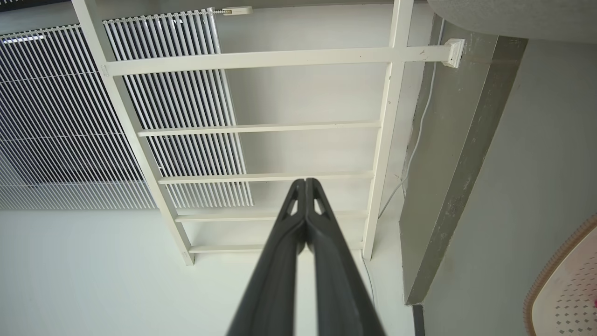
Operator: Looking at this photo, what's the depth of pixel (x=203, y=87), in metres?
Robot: 0.749
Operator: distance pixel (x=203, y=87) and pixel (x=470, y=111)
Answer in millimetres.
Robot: 780
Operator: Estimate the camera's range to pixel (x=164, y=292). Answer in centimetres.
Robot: 107.0
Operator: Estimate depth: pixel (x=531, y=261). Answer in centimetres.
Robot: 47.7
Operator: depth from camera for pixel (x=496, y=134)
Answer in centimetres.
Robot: 56.5
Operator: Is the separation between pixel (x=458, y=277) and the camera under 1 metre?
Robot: yes
